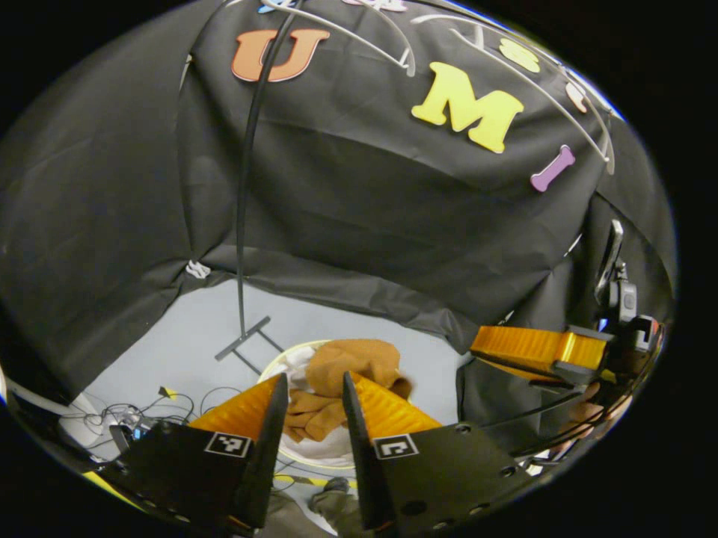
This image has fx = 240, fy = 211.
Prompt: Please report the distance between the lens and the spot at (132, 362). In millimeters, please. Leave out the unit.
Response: 601

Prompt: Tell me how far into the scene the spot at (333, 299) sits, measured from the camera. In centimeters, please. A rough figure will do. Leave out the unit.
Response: 108

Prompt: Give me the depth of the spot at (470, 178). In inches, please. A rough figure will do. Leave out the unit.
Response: 25

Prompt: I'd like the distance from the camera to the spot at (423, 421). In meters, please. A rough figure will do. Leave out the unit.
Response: 0.09

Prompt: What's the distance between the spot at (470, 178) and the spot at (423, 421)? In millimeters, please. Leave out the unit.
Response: 742

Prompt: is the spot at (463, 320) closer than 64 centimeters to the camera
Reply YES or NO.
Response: NO

